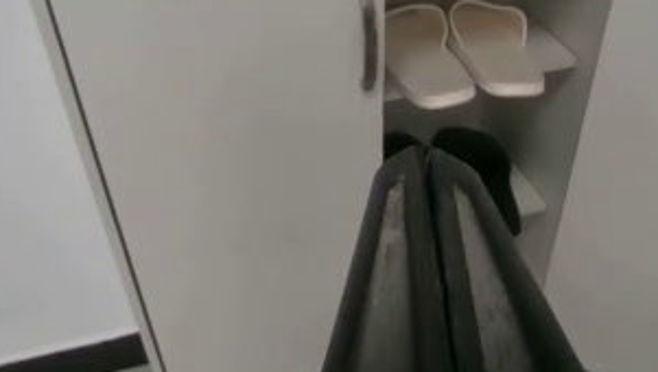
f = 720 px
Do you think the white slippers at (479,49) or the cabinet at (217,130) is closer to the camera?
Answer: The cabinet
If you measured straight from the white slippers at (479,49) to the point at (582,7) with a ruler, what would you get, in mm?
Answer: Roughly 104 mm
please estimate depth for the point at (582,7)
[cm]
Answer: Roughly 68 cm
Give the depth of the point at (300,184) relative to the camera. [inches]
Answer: Roughly 24 in
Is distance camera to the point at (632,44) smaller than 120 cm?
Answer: Yes
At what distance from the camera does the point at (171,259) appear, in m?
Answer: Roughly 0.62 m
